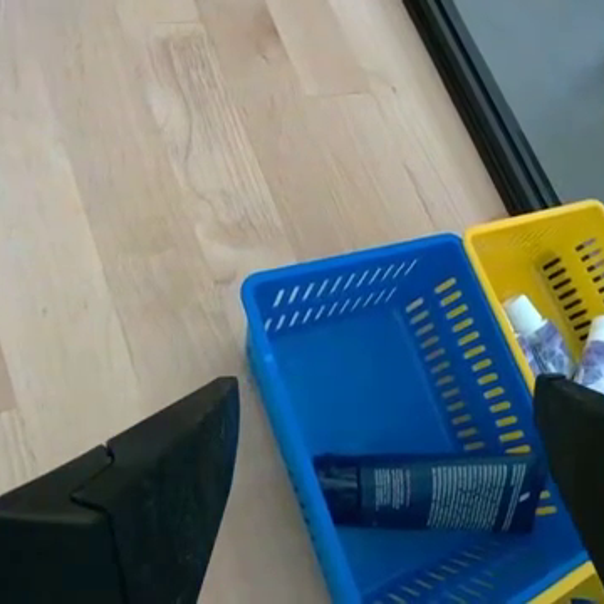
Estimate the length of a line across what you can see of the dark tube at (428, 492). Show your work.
Actual size ≈ 3.1 cm
Opposite edges: (428, 455), (428, 529)
Apparent size = 529 − 455 = 74 px
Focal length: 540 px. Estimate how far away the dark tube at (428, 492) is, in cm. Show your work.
Depth = focal length × actual size ÷ apparent size = 540 × 3.1 ÷ 74 = 22.6 cm
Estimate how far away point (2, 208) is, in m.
0.238
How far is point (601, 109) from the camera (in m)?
1.945
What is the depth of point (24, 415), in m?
0.213
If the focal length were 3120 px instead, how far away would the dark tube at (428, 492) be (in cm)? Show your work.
Depth = focal length × actual size ÷ apparent size = 3120 × 3.1 ÷ 74 = 130.7 cm
